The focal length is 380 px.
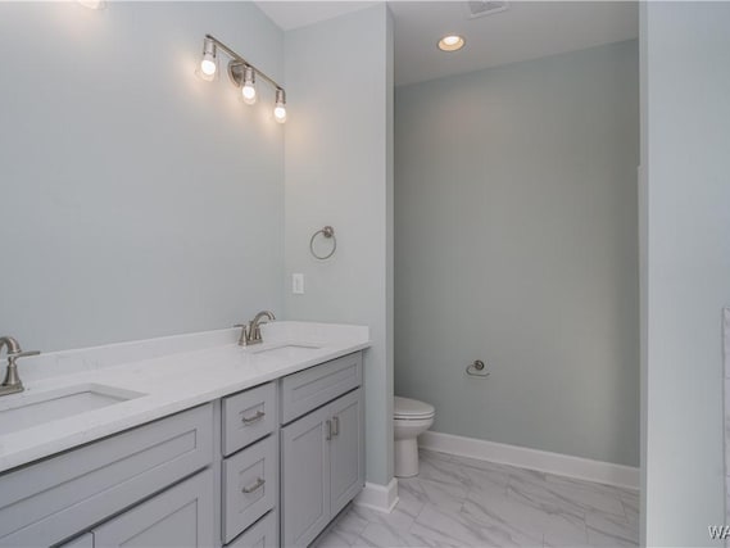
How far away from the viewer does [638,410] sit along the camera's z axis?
229 centimetres

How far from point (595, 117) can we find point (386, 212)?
1523mm

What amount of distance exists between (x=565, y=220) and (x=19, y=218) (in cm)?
270

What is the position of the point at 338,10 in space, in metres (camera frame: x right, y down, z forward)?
(-0.15, -1.45, 2.11)

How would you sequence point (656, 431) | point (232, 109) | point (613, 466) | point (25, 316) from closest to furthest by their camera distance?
point (25, 316), point (656, 431), point (232, 109), point (613, 466)

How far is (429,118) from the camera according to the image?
285cm

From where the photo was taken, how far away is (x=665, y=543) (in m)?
1.33

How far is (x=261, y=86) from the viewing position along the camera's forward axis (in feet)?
6.92

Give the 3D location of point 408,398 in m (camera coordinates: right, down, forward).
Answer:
(0.31, 0.89, 2.74)

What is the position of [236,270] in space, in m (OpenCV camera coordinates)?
(-0.66, -0.02, 1.95)

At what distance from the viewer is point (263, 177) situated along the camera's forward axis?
7.00ft

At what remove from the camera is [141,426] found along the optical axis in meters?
0.91

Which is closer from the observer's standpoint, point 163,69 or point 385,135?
point 163,69

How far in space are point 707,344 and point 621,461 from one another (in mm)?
1395

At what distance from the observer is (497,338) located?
263cm

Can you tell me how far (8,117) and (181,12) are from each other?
0.90 meters

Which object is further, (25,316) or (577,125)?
(577,125)

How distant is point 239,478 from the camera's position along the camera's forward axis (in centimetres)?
119

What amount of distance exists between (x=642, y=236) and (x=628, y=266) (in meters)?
1.00

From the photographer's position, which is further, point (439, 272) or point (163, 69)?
point (439, 272)

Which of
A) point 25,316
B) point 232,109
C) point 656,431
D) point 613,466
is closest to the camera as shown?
point 25,316

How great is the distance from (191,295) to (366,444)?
1.18m

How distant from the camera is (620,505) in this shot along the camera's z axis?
210cm
